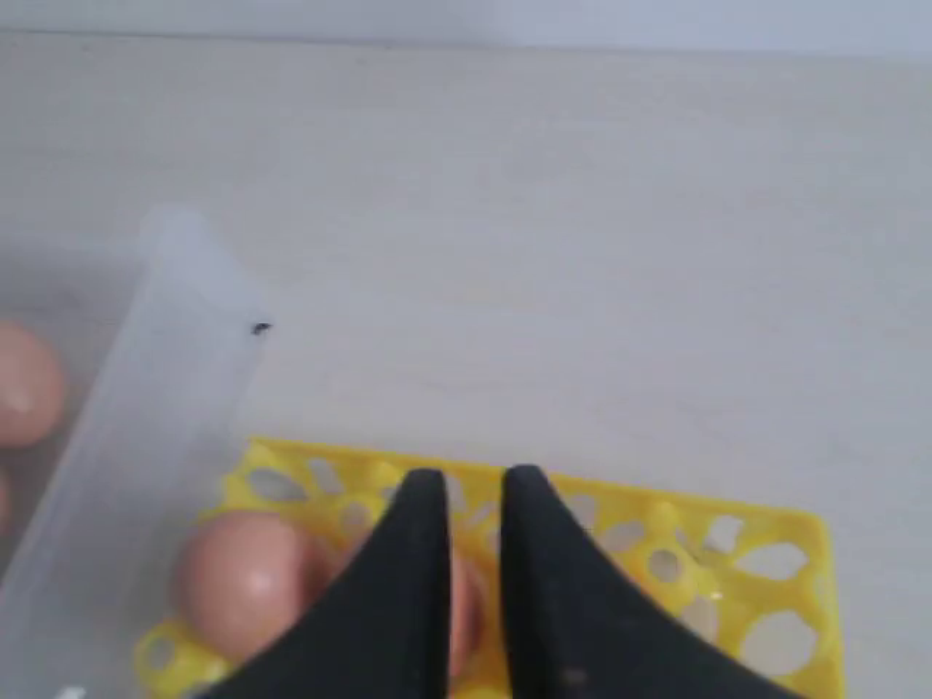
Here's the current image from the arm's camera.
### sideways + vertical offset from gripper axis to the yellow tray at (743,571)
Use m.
right 0.085m, down 0.076m

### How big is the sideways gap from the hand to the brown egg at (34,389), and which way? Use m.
left 0.161m

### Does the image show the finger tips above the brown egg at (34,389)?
no

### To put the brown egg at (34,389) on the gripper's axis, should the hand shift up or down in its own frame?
down

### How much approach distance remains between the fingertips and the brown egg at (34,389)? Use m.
0.146m

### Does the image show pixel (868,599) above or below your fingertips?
below

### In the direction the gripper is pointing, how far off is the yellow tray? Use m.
0.079m

